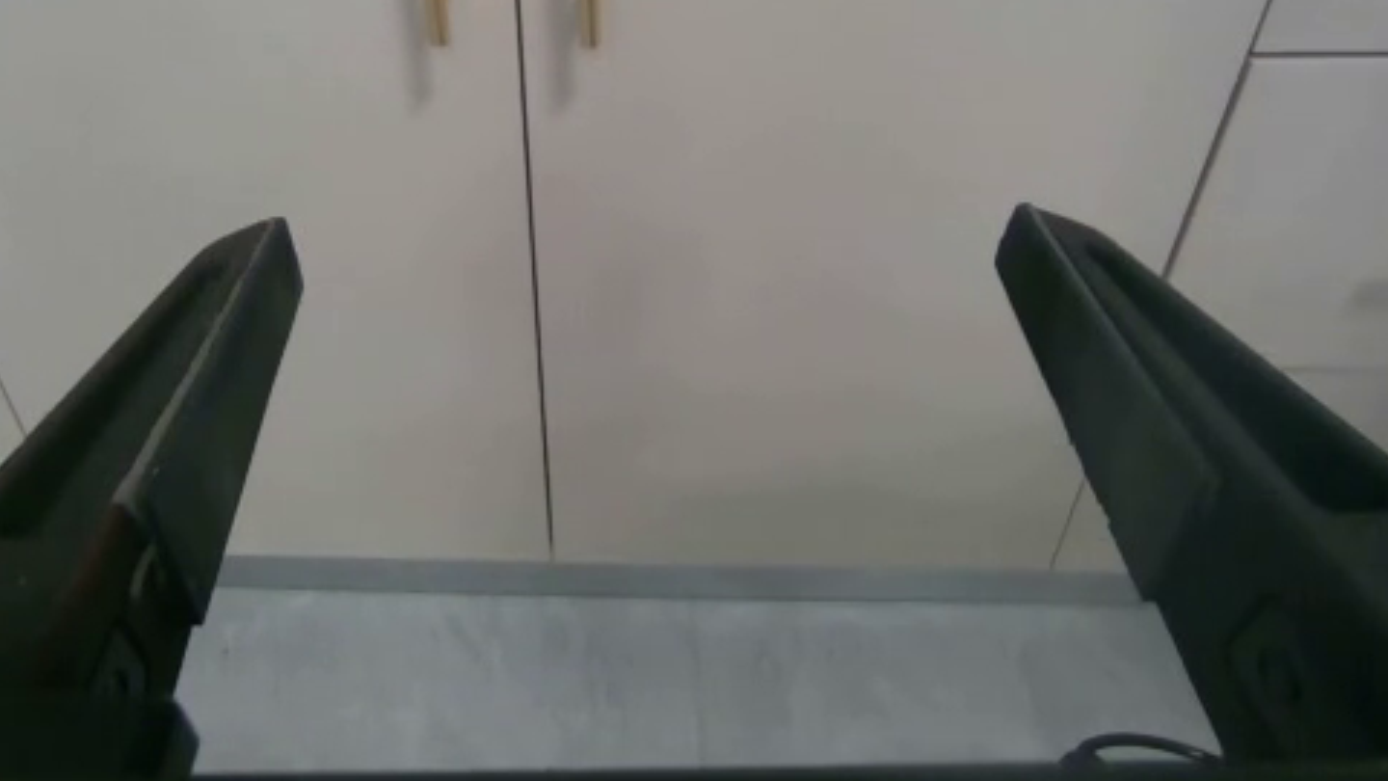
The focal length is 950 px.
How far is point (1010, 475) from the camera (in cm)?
66.5
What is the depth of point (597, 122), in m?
0.523
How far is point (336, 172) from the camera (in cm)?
54.5
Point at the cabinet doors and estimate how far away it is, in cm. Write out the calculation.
Location: (822, 189)
Opposite edges: (533, 161), (1201, 161)
Span in the image = 1201 - 533 = 668 px
Real span ~ 37.3 cm
Distance from the camera = focal length * real span / span in the image = 950 * 37.3 / 668 = 53.0 cm
